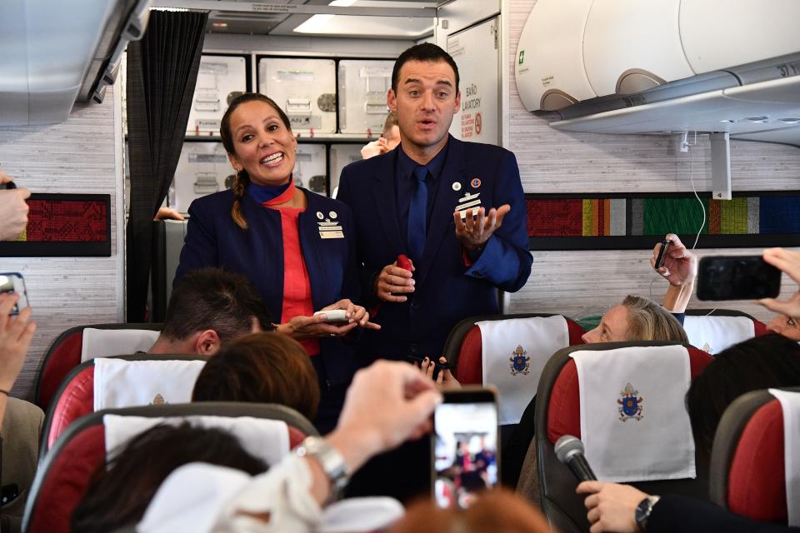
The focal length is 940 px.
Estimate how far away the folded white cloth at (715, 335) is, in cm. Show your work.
Edges: (685, 331), (755, 333)
Actual size ≈ 33.5 cm
Size in the image = √((755 - 685)² + (333 - 331)²) = 70 px
Depth = focal length · actual size / size in the image = 940 · 33.5 / 70 = 449.9 cm
